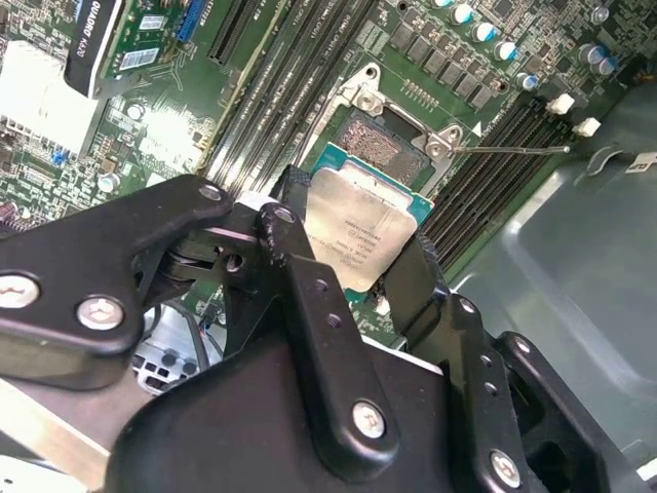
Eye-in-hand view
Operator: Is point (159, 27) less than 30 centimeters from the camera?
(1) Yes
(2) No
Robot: 1
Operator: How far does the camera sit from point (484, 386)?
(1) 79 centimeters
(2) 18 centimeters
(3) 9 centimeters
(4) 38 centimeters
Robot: 3
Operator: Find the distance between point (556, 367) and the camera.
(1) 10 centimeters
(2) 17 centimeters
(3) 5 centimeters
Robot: 2
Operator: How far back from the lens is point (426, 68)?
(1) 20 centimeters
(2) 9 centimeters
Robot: 1
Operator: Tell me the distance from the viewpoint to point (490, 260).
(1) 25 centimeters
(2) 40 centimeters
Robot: 1
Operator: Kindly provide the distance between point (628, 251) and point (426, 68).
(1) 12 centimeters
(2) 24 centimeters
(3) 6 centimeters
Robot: 1
